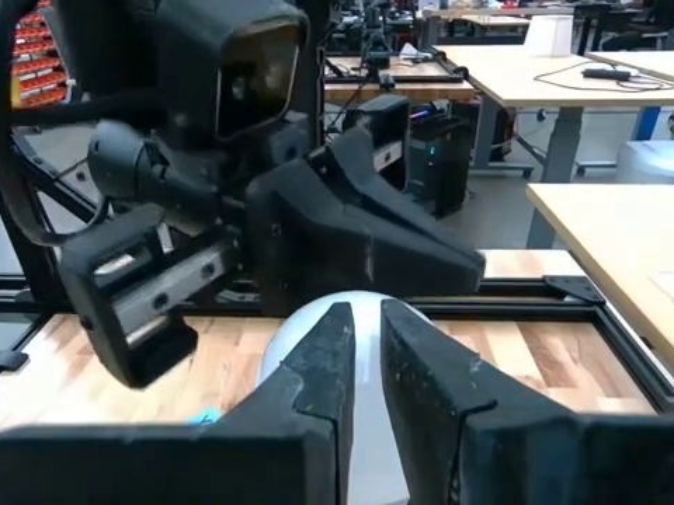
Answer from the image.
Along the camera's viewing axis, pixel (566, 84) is 170.4 cm out.
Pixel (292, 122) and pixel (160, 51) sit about 5.6 cm from each other.
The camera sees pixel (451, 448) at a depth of 6.6 cm.
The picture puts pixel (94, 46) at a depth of 18.2 cm.
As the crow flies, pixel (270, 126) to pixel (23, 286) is 61.8 cm.
